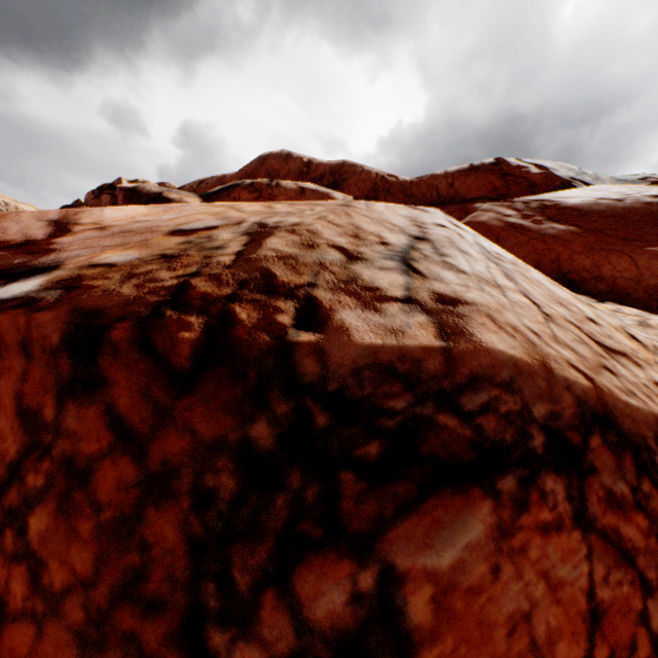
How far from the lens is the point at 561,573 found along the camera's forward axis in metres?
2.50

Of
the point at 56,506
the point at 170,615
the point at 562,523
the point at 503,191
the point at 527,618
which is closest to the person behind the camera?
the point at 170,615

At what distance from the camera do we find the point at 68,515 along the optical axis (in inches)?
80.6

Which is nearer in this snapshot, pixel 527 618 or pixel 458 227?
pixel 527 618

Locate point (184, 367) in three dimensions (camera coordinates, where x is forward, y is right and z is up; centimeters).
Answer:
(210, -92, -25)

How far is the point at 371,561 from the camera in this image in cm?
205

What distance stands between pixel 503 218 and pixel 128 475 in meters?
13.6

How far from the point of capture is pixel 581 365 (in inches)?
131

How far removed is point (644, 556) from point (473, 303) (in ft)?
8.72

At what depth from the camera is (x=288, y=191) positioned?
14414 mm

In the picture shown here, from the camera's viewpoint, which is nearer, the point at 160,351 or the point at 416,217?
the point at 160,351

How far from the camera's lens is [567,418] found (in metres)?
2.86

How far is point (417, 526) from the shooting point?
217cm

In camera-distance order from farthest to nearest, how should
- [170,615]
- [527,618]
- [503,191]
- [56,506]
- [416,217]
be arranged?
[503,191] → [416,217] → [527,618] → [56,506] → [170,615]

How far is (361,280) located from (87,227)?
3.82 metres

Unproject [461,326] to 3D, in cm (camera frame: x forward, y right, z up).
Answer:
(283, 114, 2)

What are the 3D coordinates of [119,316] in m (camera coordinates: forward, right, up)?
(2.25, -1.43, 0.09)

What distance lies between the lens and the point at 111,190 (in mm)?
66000

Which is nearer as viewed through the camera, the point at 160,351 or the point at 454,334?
the point at 160,351

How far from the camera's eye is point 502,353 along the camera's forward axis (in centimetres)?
271

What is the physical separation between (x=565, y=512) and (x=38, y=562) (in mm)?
3794

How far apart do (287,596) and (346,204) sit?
15.0ft

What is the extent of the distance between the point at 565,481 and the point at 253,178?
19.7 meters
